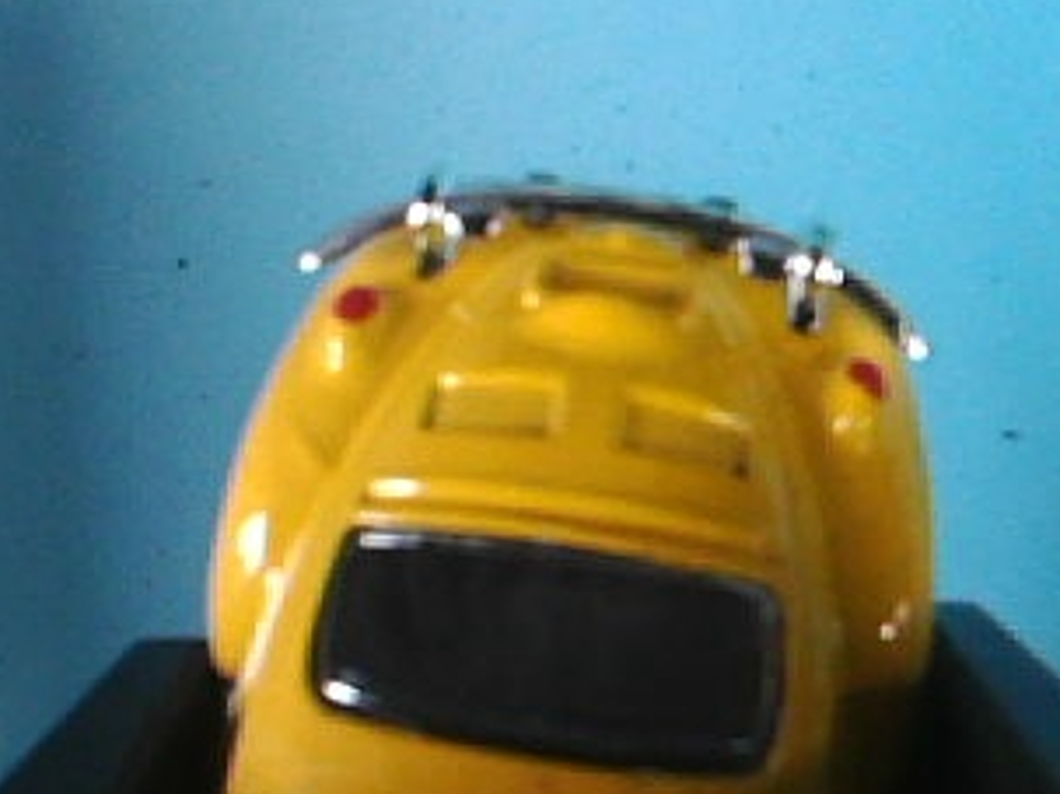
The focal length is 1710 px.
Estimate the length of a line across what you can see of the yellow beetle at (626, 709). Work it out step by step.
Actual size ≈ 4.1 cm
Opposite edges: (234, 688), (901, 724)
Size in pixels = √((901 - 234)² + (724 - 688)²) = 668 px
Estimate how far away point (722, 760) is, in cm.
9.0
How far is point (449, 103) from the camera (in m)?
0.219
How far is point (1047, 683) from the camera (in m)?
0.101
